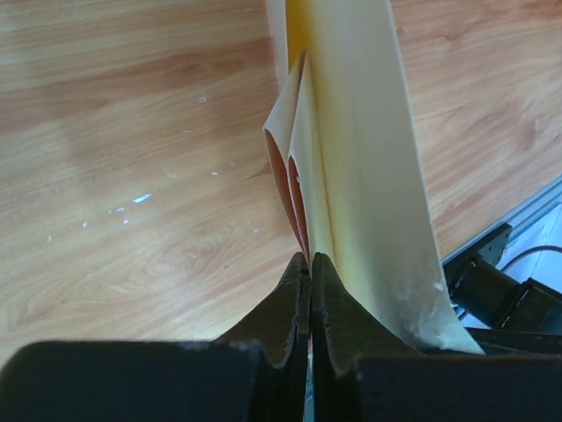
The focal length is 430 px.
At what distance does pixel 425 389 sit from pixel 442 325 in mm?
80

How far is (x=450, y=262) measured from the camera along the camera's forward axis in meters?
0.484

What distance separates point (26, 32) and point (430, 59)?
23.7cm

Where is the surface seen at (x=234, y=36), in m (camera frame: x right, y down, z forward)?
(-0.021, -0.078, 0.193)

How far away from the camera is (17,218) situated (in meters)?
0.177

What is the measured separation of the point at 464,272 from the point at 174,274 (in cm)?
36.7

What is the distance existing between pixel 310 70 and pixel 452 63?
0.705 ft

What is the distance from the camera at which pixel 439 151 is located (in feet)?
1.160

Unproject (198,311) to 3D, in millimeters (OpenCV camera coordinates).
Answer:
(-50, 62, 268)

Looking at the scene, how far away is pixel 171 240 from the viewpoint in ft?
0.753

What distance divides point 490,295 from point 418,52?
30.6 cm

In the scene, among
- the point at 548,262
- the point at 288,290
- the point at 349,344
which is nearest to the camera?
the point at 349,344

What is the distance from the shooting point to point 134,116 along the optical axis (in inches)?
7.28

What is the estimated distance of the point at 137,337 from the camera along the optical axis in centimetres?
24.8

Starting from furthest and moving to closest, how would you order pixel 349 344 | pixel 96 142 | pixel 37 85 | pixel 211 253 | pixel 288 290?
1. pixel 211 253
2. pixel 96 142
3. pixel 37 85
4. pixel 288 290
5. pixel 349 344

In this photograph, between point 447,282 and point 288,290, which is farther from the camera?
point 447,282

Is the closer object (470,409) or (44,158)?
(470,409)

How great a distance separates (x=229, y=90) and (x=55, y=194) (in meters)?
0.088

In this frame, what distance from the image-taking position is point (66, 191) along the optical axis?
0.184m

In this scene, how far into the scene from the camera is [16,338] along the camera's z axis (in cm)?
20.3

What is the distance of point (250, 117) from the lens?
22.1cm

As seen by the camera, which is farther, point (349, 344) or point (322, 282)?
point (322, 282)

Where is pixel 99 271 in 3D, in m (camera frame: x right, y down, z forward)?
(-0.087, 0.029, 0.212)
